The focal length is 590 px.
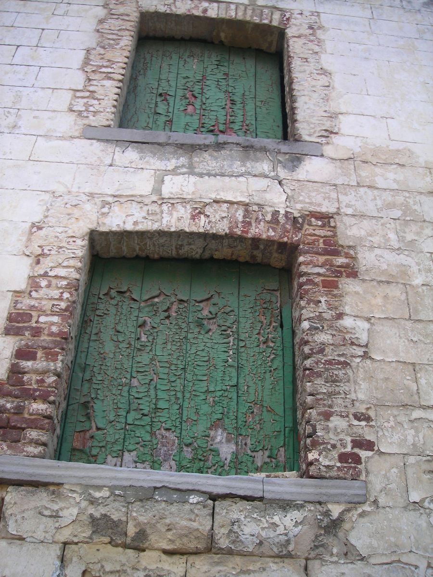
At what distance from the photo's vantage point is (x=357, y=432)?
3195 mm

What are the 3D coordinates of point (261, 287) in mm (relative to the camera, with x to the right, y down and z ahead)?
(299, -5, 3951)

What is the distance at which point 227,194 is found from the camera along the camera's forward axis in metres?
4.04

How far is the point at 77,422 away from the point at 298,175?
2.25 metres

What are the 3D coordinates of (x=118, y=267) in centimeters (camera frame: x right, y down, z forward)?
(-66, -14, 399)

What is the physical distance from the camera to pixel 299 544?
2.86 meters

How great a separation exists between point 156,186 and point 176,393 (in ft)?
4.73

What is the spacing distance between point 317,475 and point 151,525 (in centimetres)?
88

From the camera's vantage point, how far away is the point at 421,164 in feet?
14.3

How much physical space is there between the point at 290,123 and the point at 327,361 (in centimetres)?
213

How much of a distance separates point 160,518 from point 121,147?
258cm

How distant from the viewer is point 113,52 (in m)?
4.82

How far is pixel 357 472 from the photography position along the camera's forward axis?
3.07 meters

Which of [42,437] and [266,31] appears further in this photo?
[266,31]

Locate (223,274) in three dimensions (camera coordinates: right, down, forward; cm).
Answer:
(5, -10, 400)

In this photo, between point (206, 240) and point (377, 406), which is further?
point (206, 240)

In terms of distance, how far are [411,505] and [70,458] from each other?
1844 mm

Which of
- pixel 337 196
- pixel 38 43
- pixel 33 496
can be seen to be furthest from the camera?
pixel 38 43

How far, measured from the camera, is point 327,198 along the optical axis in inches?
161

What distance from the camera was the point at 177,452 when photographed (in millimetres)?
3342

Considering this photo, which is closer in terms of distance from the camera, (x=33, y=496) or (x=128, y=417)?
(x=33, y=496)

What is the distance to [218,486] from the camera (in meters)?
2.97

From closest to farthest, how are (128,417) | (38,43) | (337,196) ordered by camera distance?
(128,417)
(337,196)
(38,43)
